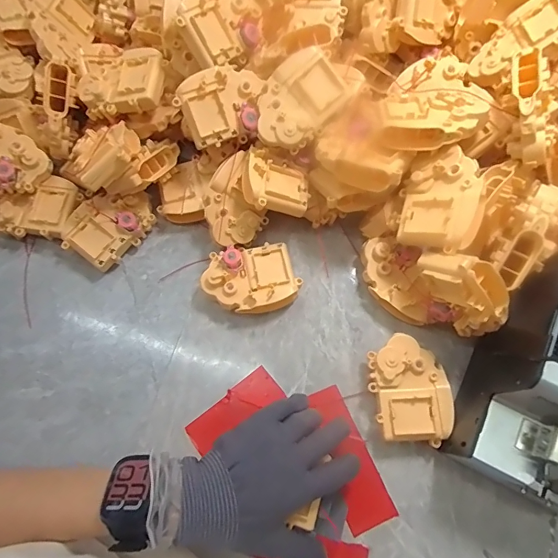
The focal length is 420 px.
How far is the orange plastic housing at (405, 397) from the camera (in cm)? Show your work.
Opposite edges: (400, 332), (432, 447)
Real size ≈ 11.7 cm
Size in pixels = √((432 - 400)² + (447 - 332)²) = 119 px
Distance = focal length × real size / size in pixels = 420 × 11.7 / 119 = 41.3 cm
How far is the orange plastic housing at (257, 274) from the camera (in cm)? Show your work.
Opposite edges: (200, 280), (303, 281)
Real size ≈ 11.1 cm
Size in pixels = √((303 - 200)² + (281 - 280)²) = 103 px
Distance = focal length × real size / size in pixels = 420 × 11.1 / 103 = 45.3 cm
